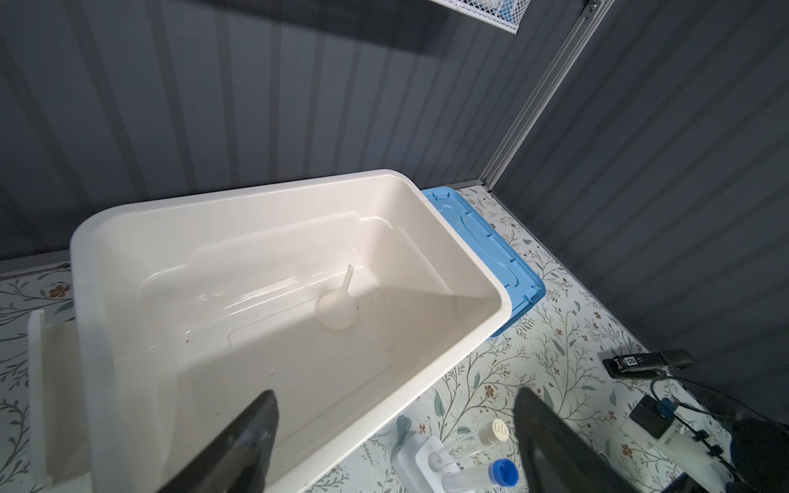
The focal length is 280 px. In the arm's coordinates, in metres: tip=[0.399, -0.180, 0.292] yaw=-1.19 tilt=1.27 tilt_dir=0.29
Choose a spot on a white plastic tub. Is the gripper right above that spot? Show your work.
White plastic tub: pixel (204, 276)
Where the gripper would land: (340, 468)
Gap right in the picture ~ -0.156 m
Gap up in the picture ~ 0.163 m
Picture right, in the arm's axes = (cos(yaw), sin(yaw)) = (cos(-1.19), sin(-1.19)) = (0.372, -0.928)
Picture up, in the arm's axes = (-sin(yaw), cos(yaw)) = (0.928, 0.372)
Move = gap right * picture right + gap up * picture up = -0.156 * (0.372, -0.928) + 0.163 * (0.928, 0.372) = (0.093, 0.205) m
New position = tip + move = (0.399, -0.180) + (0.093, 0.205) = (0.492, 0.025) m
Distance to move = sqrt(0.093**2 + 0.205**2) = 0.225 m
Lined up (within 0.02 m)? 0.225 >= 0.02, so no
